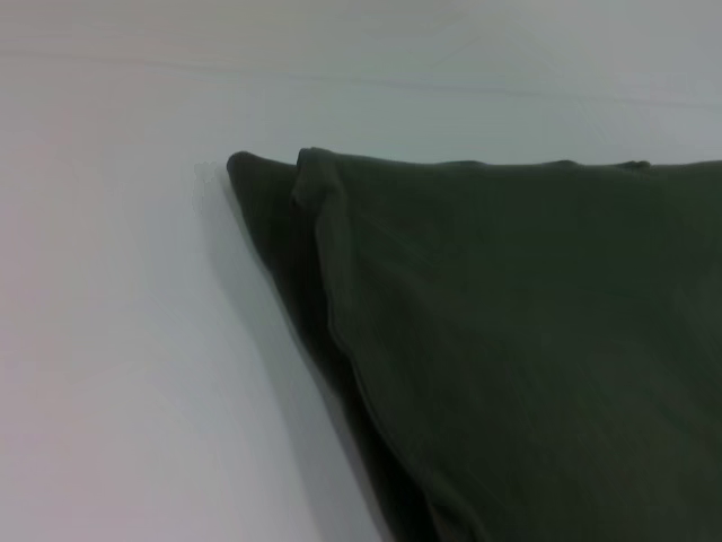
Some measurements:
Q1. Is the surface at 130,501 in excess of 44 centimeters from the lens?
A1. no

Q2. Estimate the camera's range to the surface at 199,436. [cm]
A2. 21.2 centimeters

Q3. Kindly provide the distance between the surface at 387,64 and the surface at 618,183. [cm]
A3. 15.5 centimeters

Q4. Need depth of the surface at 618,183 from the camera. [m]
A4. 0.402 meters

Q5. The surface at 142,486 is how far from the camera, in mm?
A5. 196 millimeters

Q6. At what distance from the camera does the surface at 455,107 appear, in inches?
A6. 16.2 inches

